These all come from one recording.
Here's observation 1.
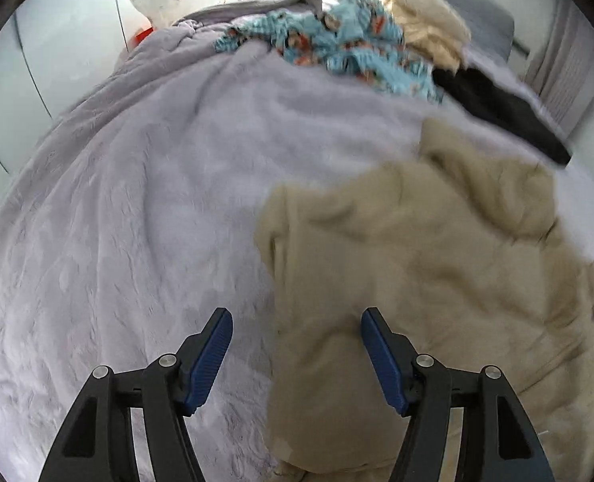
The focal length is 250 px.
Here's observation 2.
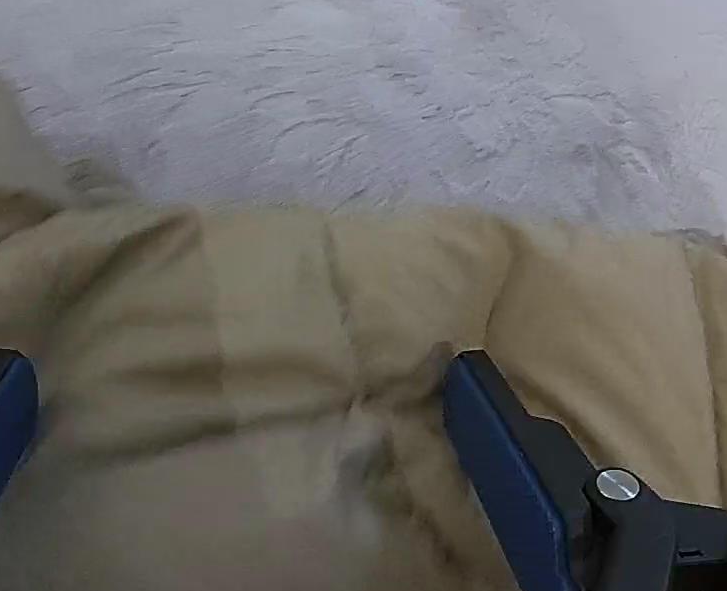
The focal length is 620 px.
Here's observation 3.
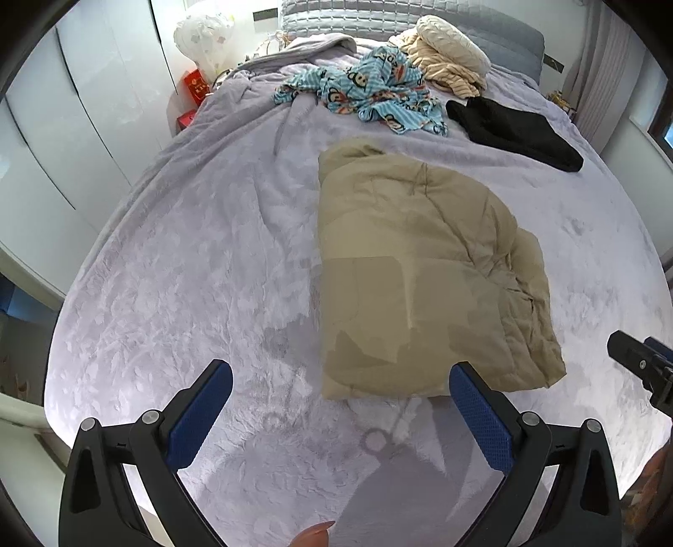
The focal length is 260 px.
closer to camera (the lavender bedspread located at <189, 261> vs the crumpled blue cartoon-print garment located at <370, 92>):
the lavender bedspread
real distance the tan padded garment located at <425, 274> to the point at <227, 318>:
0.273 m
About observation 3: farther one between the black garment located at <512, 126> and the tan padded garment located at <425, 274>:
the black garment
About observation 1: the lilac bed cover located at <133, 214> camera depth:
0.192 m
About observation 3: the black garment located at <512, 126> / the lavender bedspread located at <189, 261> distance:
0.927 m
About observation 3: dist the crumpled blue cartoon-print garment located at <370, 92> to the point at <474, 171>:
0.371 m
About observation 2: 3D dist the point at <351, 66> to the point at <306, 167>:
0.061 m
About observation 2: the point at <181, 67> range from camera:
0.238 m
